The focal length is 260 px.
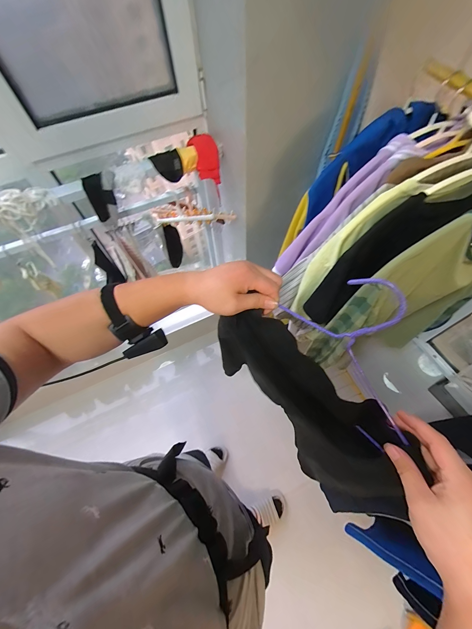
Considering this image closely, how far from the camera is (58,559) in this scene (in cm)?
19.7

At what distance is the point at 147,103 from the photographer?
2.504ft

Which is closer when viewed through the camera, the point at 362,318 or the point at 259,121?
the point at 362,318

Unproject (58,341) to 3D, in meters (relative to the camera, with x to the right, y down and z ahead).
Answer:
(-0.251, 0.038, 0.364)

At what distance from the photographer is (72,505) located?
0.242 meters

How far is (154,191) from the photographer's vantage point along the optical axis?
2.811 feet

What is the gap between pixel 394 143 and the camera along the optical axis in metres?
0.499

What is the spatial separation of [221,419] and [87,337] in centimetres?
221.4

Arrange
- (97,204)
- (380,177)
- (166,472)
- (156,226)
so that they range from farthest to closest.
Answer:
(156,226), (97,204), (380,177), (166,472)

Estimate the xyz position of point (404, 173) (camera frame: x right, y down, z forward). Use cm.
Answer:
(30.6, -25.7, 46.6)

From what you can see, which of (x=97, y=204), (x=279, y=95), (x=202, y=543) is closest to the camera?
(x=202, y=543)

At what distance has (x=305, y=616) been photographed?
1.142 meters

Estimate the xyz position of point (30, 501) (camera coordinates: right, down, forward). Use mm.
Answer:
(-177, 162, 222)

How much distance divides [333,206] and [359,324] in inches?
10.64

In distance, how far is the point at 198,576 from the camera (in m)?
0.281

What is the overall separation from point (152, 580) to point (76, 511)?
92 millimetres

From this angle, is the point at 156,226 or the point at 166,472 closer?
the point at 166,472

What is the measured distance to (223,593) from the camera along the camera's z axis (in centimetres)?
31.8

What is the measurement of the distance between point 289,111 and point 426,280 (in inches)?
23.29

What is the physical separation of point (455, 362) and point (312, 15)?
1.825 m

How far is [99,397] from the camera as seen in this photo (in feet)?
6.048

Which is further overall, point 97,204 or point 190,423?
point 190,423

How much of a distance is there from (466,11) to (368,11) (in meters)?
0.231
